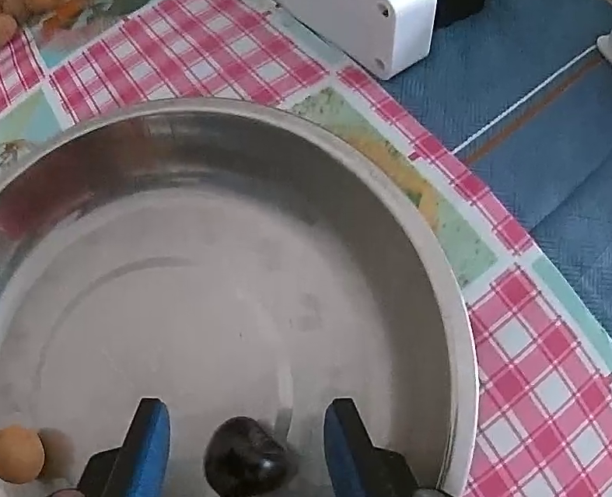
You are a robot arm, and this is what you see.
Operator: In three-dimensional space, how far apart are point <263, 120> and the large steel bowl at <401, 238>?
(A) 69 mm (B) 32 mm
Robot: A
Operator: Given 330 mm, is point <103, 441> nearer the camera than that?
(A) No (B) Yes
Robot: B
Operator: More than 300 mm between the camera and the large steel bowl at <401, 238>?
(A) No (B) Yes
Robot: A
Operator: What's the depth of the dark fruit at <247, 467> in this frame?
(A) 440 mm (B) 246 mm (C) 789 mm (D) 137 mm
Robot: D
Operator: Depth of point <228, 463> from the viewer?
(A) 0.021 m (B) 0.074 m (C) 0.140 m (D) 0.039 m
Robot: C
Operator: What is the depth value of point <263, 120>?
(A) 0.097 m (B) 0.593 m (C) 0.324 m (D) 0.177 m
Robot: D
